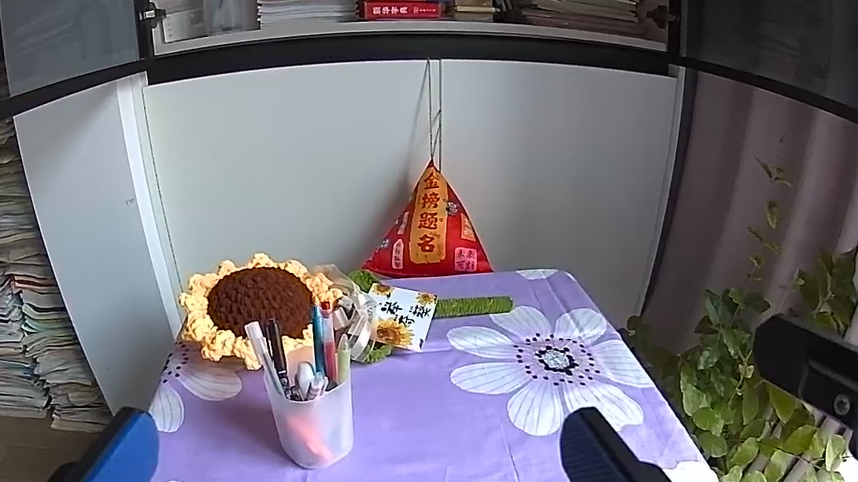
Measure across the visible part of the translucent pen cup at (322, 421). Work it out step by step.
True span ~ 6.9 cm
Edge pixels: (275, 421), (352, 421)
Span in the image = 352 - 275 = 77 px
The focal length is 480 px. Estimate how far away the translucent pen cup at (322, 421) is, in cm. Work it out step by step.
Distance from the camera = focal length * true span / span in the image = 480 * 6.9 / 77 = 43.0 cm
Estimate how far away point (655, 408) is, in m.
0.458
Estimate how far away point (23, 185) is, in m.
0.803
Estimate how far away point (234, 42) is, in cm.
73.1
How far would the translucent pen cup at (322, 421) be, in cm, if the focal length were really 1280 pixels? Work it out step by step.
Distance from the camera = focal length * true span / span in the image = 1280 * 6.9 / 77 = 114.7 cm
